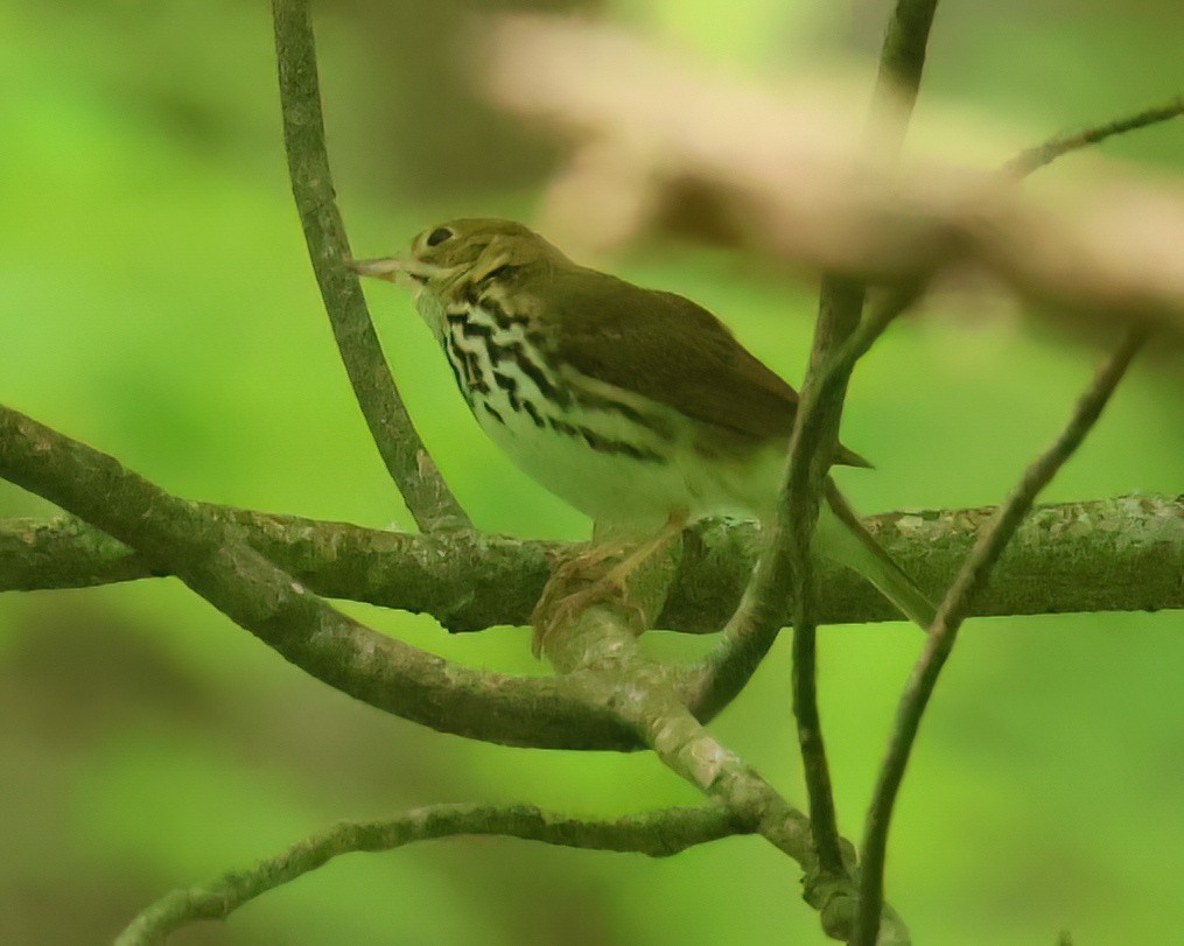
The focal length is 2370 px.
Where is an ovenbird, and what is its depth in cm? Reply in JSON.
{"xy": [617, 390], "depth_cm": 46.5}
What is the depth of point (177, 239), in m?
0.552
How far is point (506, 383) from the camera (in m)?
0.468
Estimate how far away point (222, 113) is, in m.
0.581
